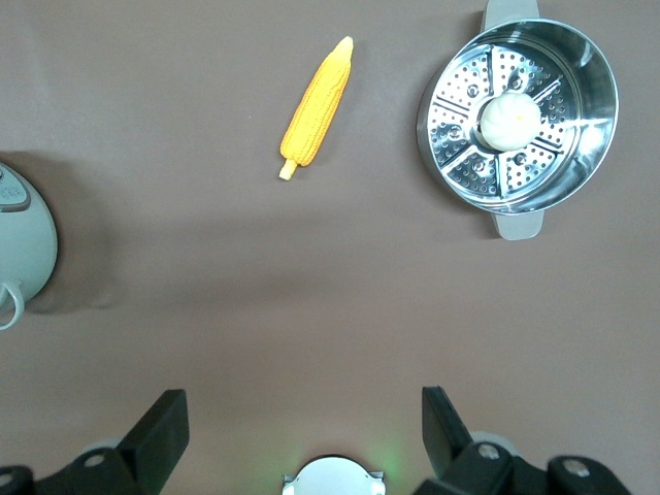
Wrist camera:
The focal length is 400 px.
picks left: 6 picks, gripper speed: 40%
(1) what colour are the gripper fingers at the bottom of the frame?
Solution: The gripper fingers are black.
(2) dist point <389, 234> to point <175, 327>? Report lengths in inches. Answer in a sentence.
Solution: Measured point to point, point <389, 234> and point <175, 327> are 15.0 in apart.
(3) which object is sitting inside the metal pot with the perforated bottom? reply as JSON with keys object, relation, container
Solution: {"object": "round white item", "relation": "in", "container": "metal pot"}
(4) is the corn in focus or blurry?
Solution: The corn is in focus, with its kernels clearly visible.
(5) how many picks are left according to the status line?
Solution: There are 6 picks left.
